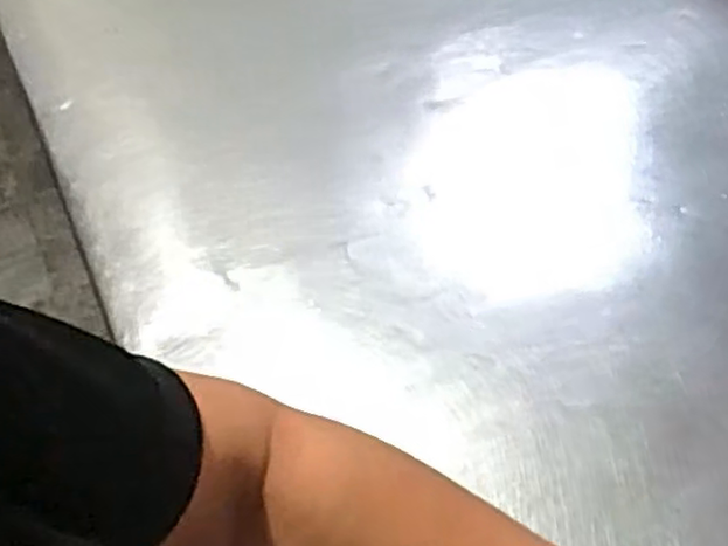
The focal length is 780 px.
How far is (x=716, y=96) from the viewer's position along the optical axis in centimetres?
76.5

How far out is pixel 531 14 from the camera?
0.845 meters

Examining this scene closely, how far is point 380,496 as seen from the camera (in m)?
0.371

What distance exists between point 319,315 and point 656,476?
0.293 m

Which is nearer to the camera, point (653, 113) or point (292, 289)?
point (292, 289)

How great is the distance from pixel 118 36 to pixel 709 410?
0.862 metres

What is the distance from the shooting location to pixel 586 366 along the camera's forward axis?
61.6cm

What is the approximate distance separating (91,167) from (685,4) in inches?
25.95

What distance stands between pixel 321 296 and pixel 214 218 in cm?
12.9

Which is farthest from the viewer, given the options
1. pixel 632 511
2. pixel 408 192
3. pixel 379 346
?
pixel 408 192

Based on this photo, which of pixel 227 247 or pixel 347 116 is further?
pixel 347 116

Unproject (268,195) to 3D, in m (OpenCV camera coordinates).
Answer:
(-0.084, -0.071, 0.729)

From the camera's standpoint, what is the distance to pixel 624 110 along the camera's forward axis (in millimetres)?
764

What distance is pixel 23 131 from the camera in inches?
75.52

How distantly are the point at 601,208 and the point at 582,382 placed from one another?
0.608ft

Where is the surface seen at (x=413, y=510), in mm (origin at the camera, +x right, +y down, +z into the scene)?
(25, 110, 377)

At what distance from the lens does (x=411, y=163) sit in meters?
0.748

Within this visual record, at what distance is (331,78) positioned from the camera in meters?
0.833

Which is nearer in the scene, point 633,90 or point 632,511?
point 632,511

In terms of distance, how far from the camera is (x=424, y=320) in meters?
0.648

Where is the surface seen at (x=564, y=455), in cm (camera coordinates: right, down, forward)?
(15.3, 13.8, 58.5)

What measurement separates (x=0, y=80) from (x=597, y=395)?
1.699 m

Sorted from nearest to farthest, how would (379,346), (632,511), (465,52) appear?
(632,511) < (379,346) < (465,52)
